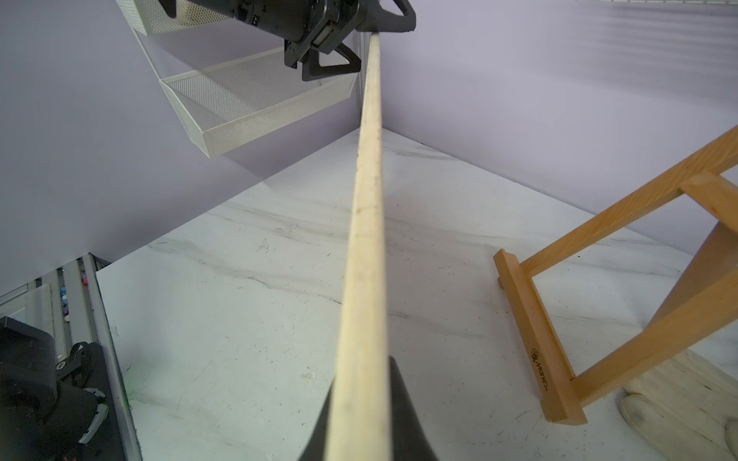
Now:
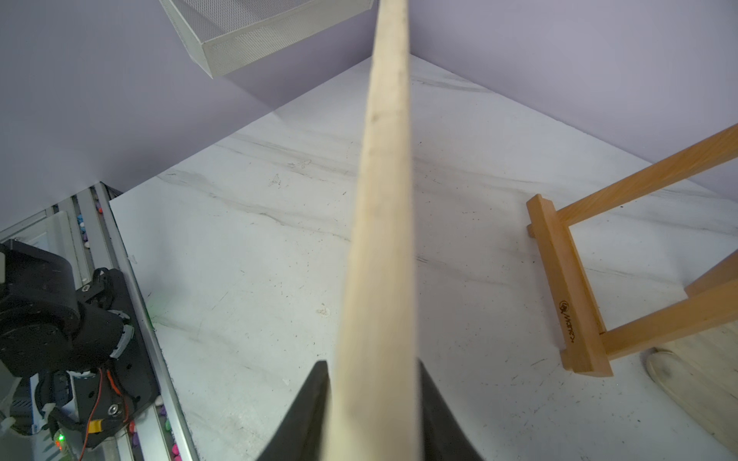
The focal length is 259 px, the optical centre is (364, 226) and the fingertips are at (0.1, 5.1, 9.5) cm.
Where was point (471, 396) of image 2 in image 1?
[459, 457]
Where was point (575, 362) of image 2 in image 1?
[551, 411]
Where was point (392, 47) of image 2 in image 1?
[370, 158]
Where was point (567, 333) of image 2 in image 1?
[541, 381]
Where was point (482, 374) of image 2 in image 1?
[468, 432]
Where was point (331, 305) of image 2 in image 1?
[316, 369]
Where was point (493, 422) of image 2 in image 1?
out of view
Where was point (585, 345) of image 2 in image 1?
[557, 392]
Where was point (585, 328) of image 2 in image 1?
[555, 375]
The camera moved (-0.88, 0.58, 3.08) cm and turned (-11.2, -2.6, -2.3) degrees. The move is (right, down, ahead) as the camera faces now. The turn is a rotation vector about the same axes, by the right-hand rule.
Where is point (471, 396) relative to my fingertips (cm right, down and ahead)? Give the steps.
Same point in image 1: (459, 457)
Lens distortion: small, but non-square pixels can throw off triangulation
Depth by eye: about 27.2 cm
Right of the camera: about 11.3 cm
Down from the camera: about 16.7 cm
From the fingertips = (right, down, depth) - fingertips = (11.3, 16.7, 27.2) - (0.1, 5.1, 9.5) = (11.2, 11.6, 17.7) cm
Would closing now pinch that exact spot? no
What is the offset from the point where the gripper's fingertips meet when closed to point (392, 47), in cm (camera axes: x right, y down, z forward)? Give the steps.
Same point in image 1: (370, 158)
Lens distortion: small, but non-square pixels can throw off triangulation
Depth by eye: about 14.8 cm
Right of the camera: about 1.6 cm
Down from the camera: about -9.5 cm
From the fingertips = (right, down, depth) - fingertips = (1.6, -9.5, 14.8) - (0.1, 5.1, 9.5) = (1.5, -14.6, 5.3) cm
Would closing now pinch that exact spot? no
